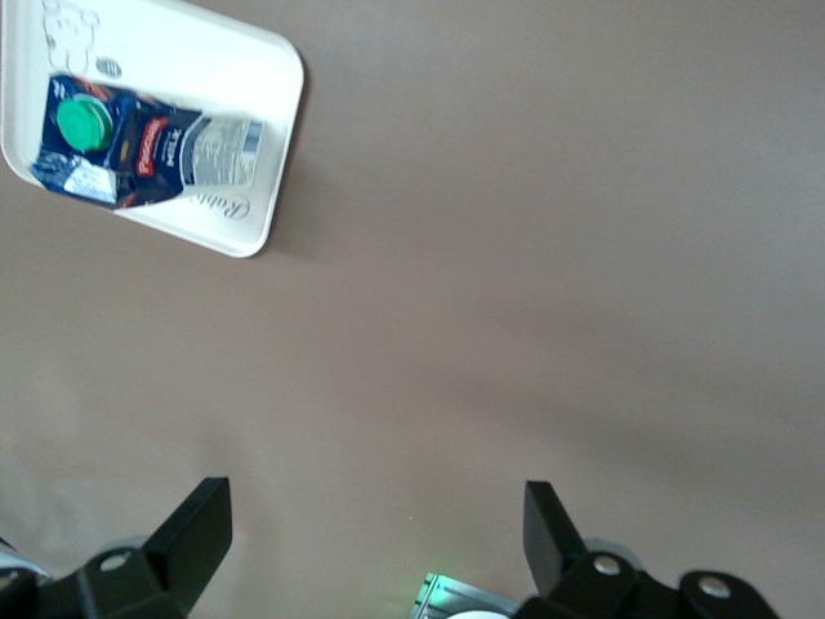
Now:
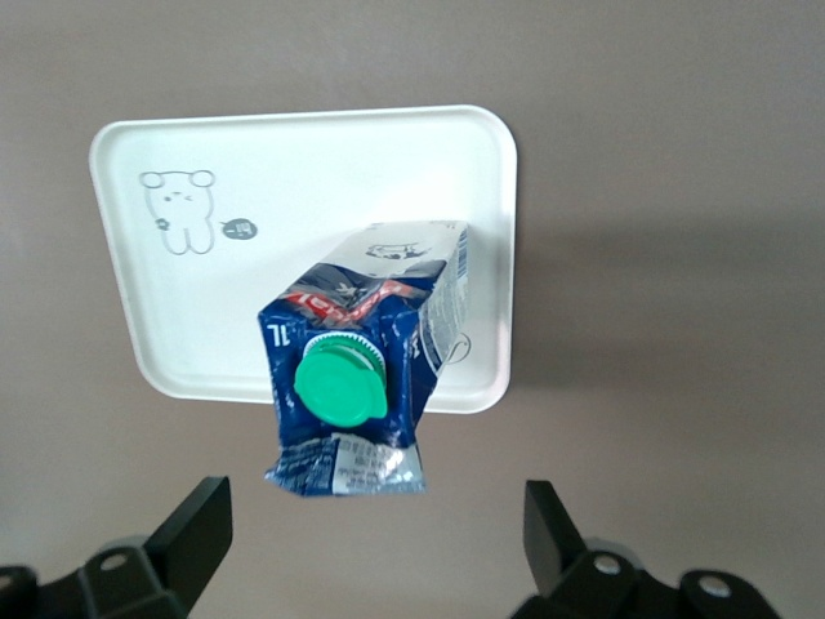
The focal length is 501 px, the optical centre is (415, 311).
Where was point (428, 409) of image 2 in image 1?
[208, 245]
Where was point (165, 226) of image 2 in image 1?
[52, 43]
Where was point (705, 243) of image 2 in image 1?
[411, 186]
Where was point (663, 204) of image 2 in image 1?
[391, 151]
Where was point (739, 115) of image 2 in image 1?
[445, 108]
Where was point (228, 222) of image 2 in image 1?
[102, 59]
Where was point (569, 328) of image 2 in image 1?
[316, 217]
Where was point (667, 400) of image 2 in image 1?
[368, 290]
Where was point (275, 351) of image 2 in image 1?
[53, 96]
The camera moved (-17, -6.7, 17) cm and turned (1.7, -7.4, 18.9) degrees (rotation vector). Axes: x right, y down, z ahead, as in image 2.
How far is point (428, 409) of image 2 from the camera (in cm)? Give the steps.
Match in image 1: (208, 245)
Lens distortion: small
Without the rotation = (208, 245) rotated by (-1.7, 7.4, -18.9) degrees = (272, 319)
Shift in x = 272 - 428 = -156 px
Pixels from centre = 272 - 415 = -143 px
Depth = (focal length * move right - pixels from centre * move ahead) / shift = (501 * (-17) - (-143) * 17) / (-156) = (-8517 - (-2431)) / (-156) = -6086 / (-156) = 39.0 cm
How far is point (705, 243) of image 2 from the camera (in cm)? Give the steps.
Match in image 1: (411, 186)
Lens distortion: small
Without the rotation = (411, 186) rotated by (-1.7, 7.4, -18.9) degrees = (437, 199)
Shift in x = 437 - 705 = -268 px
Pixels from centre = 437 - 415 = 22 px
Depth = (focal length * move right - pixels from centre * move ahead) / shift = (501 * (-17) - 22 * 17) / (-268) = (-8517 - 374) / (-268) = -8891 / (-268) = 33.2 cm
